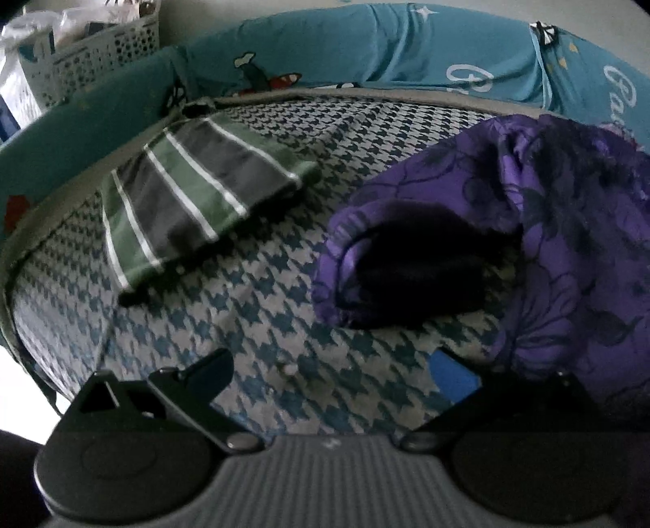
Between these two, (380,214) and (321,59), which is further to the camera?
(321,59)

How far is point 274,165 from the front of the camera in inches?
9.15

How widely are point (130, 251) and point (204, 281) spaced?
72mm

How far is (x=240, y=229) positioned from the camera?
235 mm

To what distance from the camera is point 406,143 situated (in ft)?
1.002

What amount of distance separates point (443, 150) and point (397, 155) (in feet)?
0.185

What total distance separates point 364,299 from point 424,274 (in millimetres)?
33

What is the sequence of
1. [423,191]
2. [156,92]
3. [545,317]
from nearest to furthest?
[545,317] → [423,191] → [156,92]

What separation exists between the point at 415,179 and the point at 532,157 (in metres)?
0.107

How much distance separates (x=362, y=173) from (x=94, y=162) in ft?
1.454

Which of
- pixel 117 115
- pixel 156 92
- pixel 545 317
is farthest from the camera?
pixel 156 92

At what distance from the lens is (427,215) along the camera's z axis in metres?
0.133

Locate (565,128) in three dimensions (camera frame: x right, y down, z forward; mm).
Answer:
(259, -170, 229)

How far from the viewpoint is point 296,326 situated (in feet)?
0.573

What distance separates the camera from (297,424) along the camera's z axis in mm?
139

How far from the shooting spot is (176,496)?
39 mm

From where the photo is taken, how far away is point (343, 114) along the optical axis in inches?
14.55

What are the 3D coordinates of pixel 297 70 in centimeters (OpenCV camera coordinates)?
(-6.1, -37.1, 43.9)

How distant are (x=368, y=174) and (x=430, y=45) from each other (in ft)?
1.003

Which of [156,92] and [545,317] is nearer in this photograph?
[545,317]

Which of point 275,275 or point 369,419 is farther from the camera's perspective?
point 275,275

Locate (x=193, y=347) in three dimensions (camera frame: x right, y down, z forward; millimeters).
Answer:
(-86, 41, 171)

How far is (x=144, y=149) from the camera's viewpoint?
26.5 centimetres
